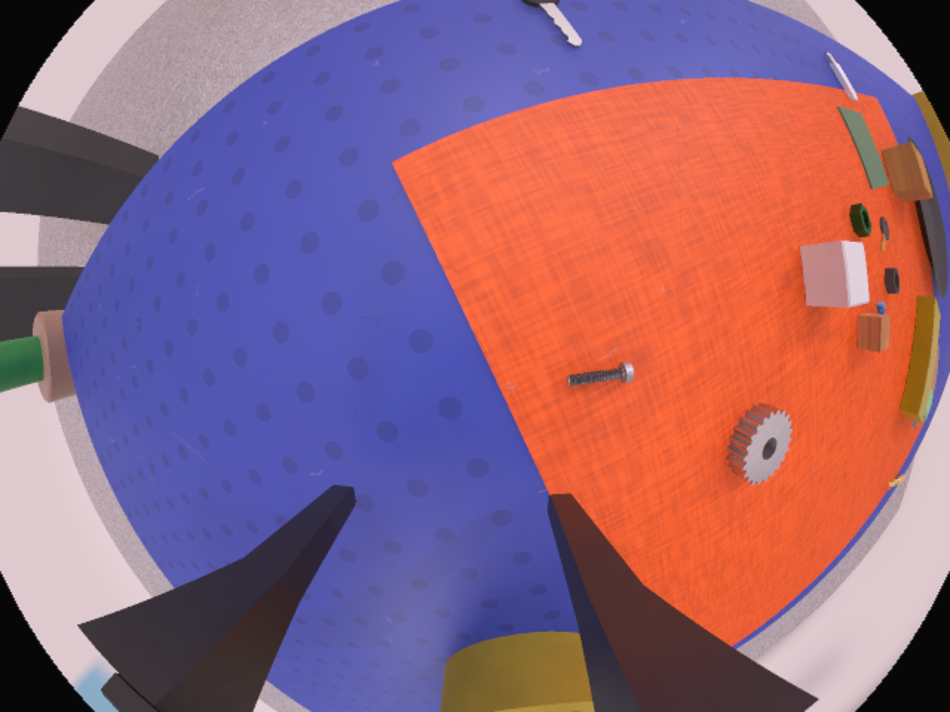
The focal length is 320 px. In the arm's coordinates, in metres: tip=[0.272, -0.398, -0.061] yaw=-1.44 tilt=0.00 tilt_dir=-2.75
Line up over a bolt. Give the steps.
Bolt: at (595, 376)
Where the gripper would land: (453, 474)
Offset right in the image ≈ 0.049 m
Offset up in the image ≈ 0.039 m
Image right, in the arm's axes = (cos(yaw), sin(yaw)) = (cos(-1.44), sin(-1.44)) = (0.130, -0.991)
Image up, in the arm's axes = (-sin(yaw), cos(yaw)) = (0.991, 0.130)
Move = offset right * image right + offset up * image up = 0.049 * (0.130, -0.991) + 0.039 * (0.991, 0.130) = (0.045, -0.043) m
New position = tip + move = (0.272, -0.398) + (0.045, -0.043) = (0.317, -0.441) m
Length of the move = sqrt(0.045^2 + (-0.043)^2) = 0.062 m
Lined up already (within 0.02 m)? 0.062 >= 0.02, so no
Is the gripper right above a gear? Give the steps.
Gear: at (754, 439)
Where the gripper would land: (453, 474)
Offset right in the image ≈ 0.126 m
Offset up in the image ≈ 0.012 m
Image right, in the arm's axes = (cos(yaw), sin(yaw)) = (cos(-1.44), sin(-1.44)) = (0.130, -0.991)
Image up, in the arm's axes = (-sin(yaw), cos(yaw)) = (0.991, 0.130)
Move = offset right * image right + offset up * image up = 0.126 * (0.130, -0.991) + 0.012 * (0.991, 0.130) = (0.028, -0.123) m
New position = tip + move = (0.272, -0.398) + (0.028, -0.123) = (0.300, -0.521) m
Length of the move = sqrt(0.028^2 + (-0.123)^2) = 0.126 m
Lined up (within 0.02 m)? 0.126 >= 0.02, so no
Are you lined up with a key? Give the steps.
Key: at (557, 20)
Where the gripper would land: (453, 474)
Offset right in the image ≈ 0.044 m
Offset up in the image ≈ 0.196 m
Image right, in the arm's axes = (cos(yaw), sin(yaw)) = (cos(-1.44), sin(-1.44)) = (0.130, -0.991)
Image up, in the arm's axes = (-sin(yaw), cos(yaw)) = (0.991, 0.130)
Move = offset right * image right + offset up * image up = 0.044 * (0.130, -0.991) + 0.196 * (0.991, 0.130) = (0.200, -0.018) m
New position = tip + move = (0.272, -0.398) + (0.200, -0.018) = (0.472, -0.416) m
Length of the move = sqrt(0.200^2 + (-0.018)^2) = 0.201 m
Lined up (within 0.02 m)? 0.201 >= 0.02, so no
